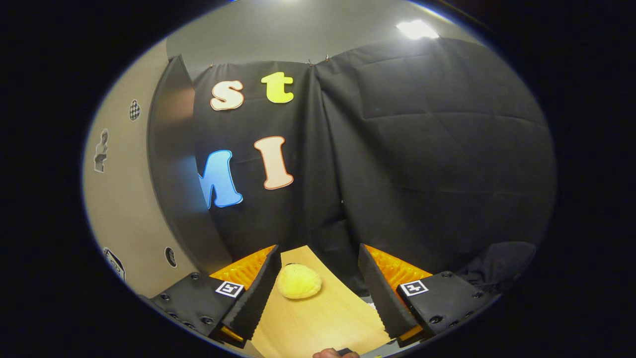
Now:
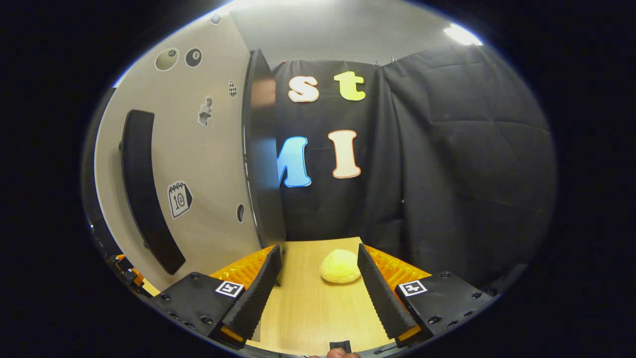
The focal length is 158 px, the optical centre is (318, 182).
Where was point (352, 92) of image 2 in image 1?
[279, 94]
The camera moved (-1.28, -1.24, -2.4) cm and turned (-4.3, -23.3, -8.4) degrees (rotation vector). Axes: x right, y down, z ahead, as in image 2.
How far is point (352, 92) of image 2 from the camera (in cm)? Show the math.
In image 1: (279, 94)
Lens distortion: too large to triangulate
Depth ≈ 77.5 cm
